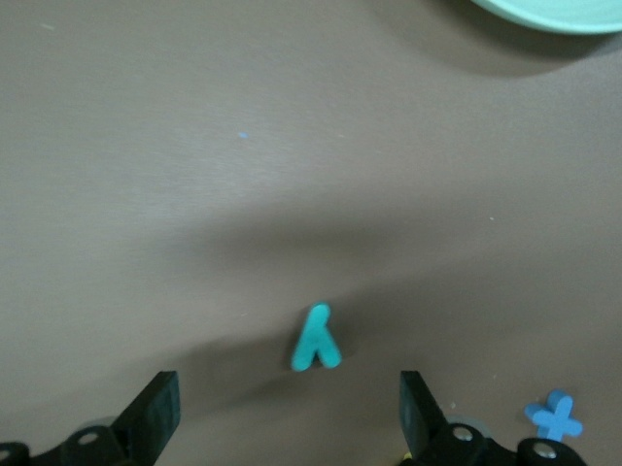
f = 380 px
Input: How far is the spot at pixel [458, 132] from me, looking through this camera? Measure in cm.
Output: ~19.2 centimeters
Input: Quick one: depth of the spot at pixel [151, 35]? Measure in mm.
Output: ~175 millimeters
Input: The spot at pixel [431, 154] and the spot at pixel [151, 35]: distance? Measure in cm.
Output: ~14.7 centimeters
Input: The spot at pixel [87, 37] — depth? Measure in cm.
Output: ~17.2 centimeters
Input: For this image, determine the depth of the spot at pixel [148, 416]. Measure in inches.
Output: ~4.8 inches
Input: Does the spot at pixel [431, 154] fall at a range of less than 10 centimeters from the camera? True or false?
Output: false
